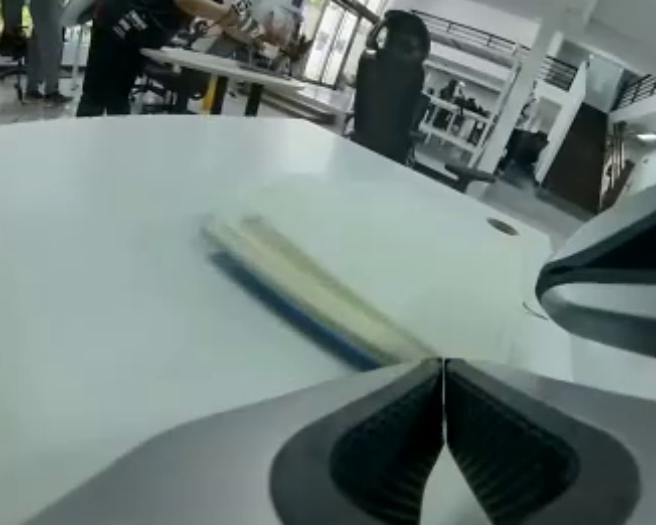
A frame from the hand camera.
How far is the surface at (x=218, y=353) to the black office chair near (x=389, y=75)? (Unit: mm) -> ~994 mm.
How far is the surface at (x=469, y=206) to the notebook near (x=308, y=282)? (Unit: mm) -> ~366 mm.
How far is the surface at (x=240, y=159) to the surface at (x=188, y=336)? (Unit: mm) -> ~267 mm.
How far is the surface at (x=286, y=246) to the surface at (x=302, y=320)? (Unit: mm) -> ~73 mm.
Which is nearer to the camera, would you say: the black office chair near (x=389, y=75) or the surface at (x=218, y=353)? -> The surface at (x=218, y=353).
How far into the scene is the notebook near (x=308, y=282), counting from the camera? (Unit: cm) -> ~21.2 cm.
